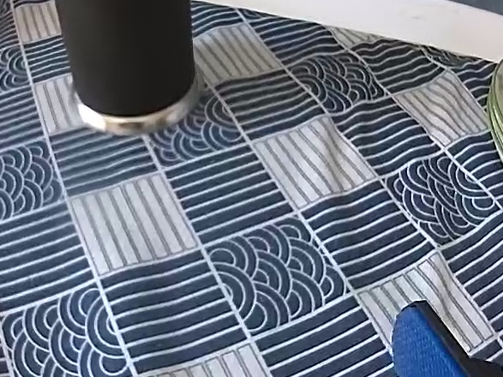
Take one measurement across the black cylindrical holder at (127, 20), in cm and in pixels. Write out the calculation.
True span ~ 9.8 cm
Edges: (60, 20), (189, 12)
Apparent span = sqrt((189 - 60)**2 + (20 - 12)**2) = 129 px
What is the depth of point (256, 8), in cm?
56.9
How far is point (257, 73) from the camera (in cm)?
48.1
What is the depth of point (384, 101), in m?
0.446
